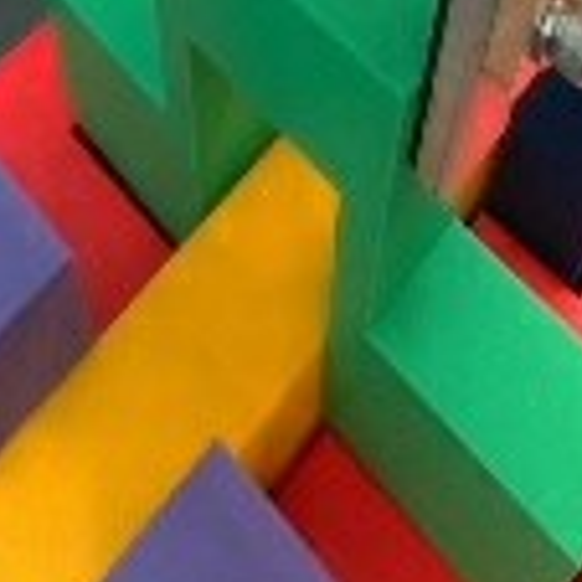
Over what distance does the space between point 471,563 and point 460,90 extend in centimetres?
9.6

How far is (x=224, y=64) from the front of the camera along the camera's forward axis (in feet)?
0.51

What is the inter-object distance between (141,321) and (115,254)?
4.4 cm

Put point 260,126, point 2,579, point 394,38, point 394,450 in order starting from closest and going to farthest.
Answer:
point 394,38
point 2,579
point 394,450
point 260,126

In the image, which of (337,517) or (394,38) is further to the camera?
(337,517)

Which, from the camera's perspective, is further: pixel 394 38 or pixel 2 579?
pixel 2 579

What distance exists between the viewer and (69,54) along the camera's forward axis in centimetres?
21.6

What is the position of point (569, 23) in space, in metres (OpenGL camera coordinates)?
(0.035, 0.025, -0.100)

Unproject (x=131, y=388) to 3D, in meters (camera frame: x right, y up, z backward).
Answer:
(-0.034, -0.016, -0.175)

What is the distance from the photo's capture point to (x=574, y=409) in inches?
6.46

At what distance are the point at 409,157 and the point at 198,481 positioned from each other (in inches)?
2.14

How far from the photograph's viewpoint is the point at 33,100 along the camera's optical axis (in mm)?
241

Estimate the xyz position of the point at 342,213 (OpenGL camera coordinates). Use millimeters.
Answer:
(9, 11, -149)

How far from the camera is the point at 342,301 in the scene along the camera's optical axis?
0.17m

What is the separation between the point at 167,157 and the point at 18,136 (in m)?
0.06

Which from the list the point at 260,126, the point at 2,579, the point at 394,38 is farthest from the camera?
the point at 260,126

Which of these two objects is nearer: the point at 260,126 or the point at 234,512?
the point at 234,512

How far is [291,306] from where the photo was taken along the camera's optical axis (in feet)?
0.61

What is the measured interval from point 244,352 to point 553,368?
0.06 m

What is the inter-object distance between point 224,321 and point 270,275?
0.01 m

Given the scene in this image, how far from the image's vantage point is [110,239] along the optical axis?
224 mm

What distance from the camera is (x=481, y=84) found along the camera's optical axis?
4.58 inches

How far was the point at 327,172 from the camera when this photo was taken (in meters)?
0.14
